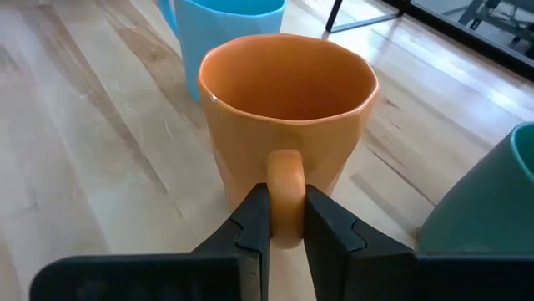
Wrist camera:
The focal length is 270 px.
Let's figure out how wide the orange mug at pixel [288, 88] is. 7.3 cm
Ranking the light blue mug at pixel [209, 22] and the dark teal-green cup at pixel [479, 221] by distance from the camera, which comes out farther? the light blue mug
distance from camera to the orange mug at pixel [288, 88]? 16.4 cm
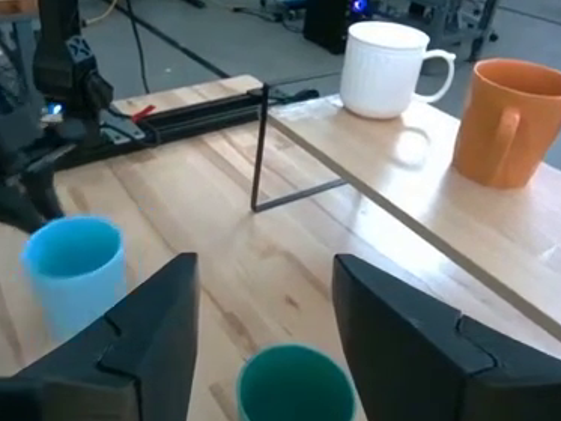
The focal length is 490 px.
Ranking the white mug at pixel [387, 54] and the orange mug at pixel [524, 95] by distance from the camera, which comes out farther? the white mug
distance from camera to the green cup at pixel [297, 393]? 35.8 cm
